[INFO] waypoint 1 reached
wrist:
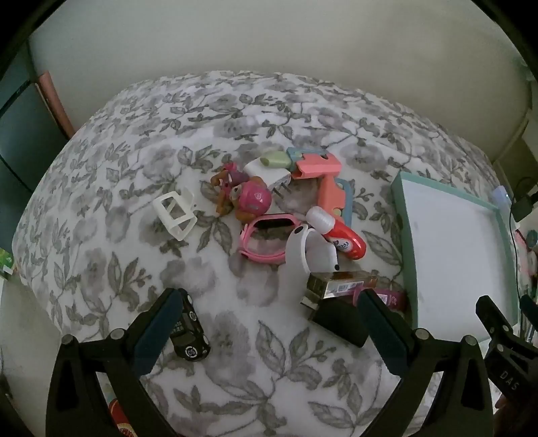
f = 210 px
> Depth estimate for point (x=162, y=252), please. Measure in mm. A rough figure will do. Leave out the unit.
215
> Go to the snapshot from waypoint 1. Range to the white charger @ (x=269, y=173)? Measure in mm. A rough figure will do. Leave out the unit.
229
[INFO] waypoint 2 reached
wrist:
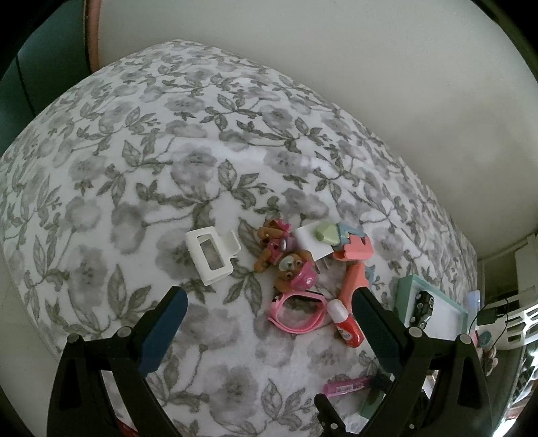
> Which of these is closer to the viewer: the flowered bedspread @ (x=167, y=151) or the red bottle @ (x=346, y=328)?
red bottle
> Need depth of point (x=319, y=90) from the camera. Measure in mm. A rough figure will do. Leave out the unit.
435
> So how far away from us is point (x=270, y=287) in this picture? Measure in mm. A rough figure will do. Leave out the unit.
222
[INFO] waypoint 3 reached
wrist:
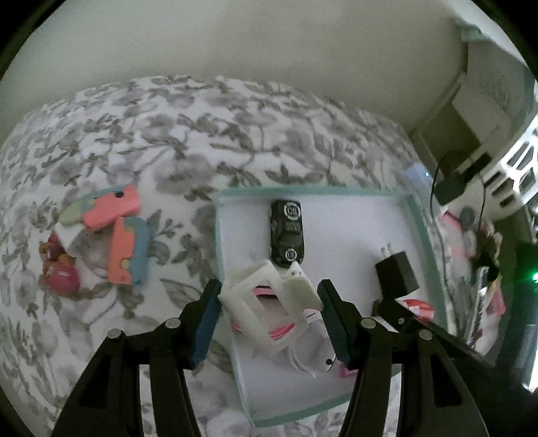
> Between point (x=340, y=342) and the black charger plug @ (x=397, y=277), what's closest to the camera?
point (x=340, y=342)
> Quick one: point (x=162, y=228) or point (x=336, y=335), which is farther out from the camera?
point (x=162, y=228)
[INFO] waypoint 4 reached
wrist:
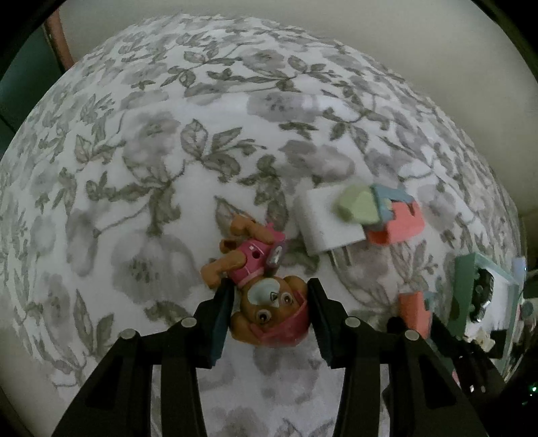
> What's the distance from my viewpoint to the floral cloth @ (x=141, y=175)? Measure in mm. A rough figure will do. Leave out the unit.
149
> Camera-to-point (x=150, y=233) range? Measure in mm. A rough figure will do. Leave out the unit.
139
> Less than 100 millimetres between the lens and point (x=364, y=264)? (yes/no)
no
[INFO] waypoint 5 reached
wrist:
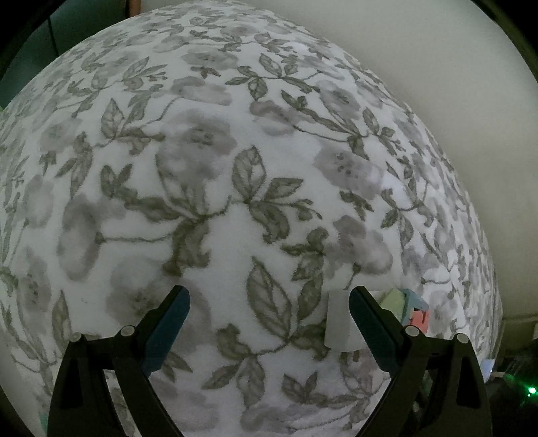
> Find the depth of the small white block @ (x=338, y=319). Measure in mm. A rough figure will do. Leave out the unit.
125
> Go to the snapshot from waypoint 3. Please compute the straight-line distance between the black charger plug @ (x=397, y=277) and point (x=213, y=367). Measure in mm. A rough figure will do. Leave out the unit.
216
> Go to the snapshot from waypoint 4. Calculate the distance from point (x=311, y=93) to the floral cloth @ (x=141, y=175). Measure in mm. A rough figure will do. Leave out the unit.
199
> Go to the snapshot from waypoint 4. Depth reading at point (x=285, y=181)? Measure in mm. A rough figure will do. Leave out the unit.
162
